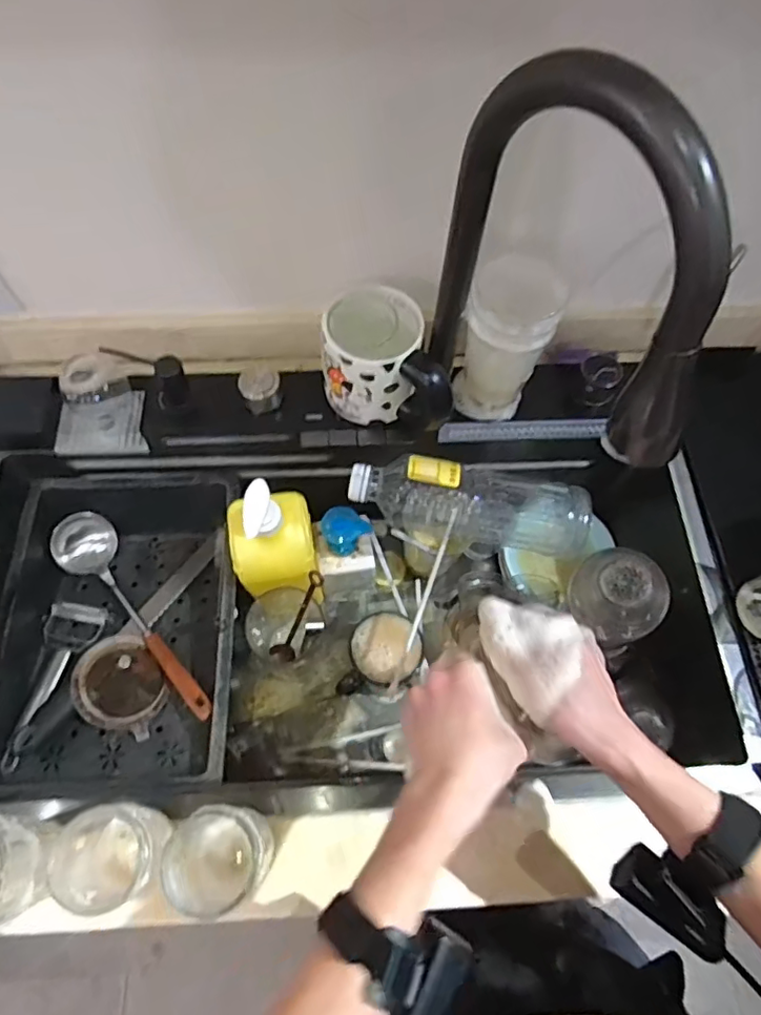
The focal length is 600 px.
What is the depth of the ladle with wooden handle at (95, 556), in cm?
67.6
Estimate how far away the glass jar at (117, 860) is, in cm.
44.8
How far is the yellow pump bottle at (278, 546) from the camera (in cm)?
64.2
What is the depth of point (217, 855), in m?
0.43
